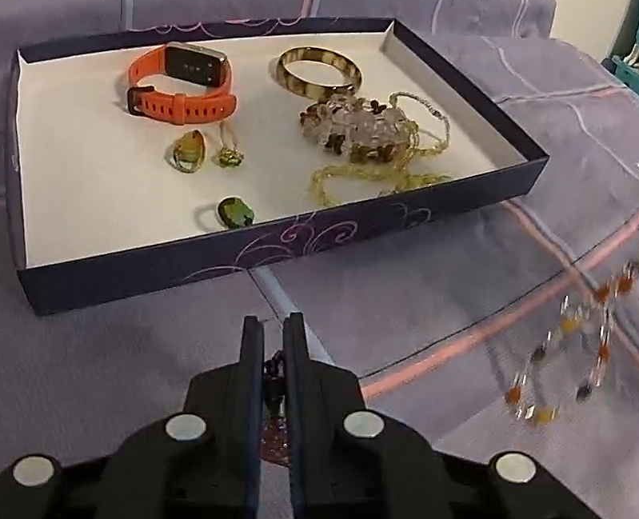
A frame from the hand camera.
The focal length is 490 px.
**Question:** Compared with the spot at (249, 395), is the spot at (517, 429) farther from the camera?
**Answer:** yes

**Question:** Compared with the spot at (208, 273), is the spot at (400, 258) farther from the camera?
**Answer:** yes

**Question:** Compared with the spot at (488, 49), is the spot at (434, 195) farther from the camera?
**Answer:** no

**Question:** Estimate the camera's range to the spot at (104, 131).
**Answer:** approx. 0.256 metres

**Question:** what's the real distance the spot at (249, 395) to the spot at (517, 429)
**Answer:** approx. 0.153 metres

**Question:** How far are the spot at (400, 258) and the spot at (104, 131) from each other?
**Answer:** approx. 0.179 metres

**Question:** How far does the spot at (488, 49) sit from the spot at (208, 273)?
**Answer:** approx. 0.383 metres

